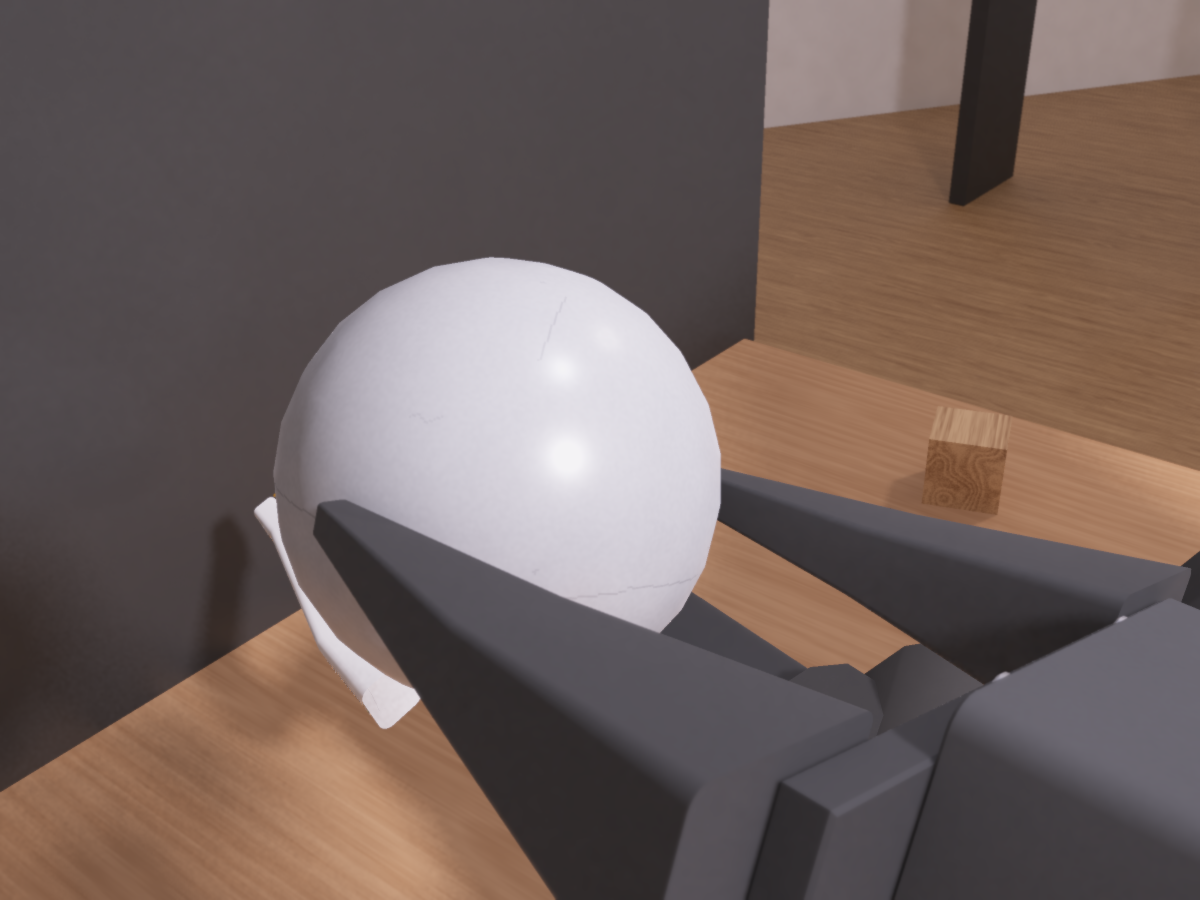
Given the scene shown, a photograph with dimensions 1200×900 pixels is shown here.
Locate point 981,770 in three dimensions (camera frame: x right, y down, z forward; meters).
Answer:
(0.035, 0.029, 0.122)

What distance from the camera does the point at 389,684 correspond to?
44.0cm

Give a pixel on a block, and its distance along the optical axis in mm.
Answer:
(966, 460), 668 mm

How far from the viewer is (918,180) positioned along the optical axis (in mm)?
3367

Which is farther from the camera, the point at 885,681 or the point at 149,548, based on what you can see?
the point at 149,548

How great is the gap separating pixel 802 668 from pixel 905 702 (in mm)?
41

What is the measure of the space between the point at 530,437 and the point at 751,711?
0.06 m

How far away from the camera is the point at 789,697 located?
127mm

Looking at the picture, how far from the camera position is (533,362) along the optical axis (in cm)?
17.5

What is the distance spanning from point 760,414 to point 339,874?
1.286ft

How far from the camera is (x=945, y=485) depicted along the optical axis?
0.68 m

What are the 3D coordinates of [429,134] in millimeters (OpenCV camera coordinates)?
(-75, -139, 591)

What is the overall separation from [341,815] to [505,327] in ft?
1.20

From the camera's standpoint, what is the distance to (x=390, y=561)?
0.15 m

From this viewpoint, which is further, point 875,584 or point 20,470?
point 20,470

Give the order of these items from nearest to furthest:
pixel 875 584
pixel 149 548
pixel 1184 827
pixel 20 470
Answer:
pixel 1184 827 < pixel 875 584 < pixel 20 470 < pixel 149 548

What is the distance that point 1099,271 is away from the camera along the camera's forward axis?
2819 mm

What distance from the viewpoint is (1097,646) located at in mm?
145
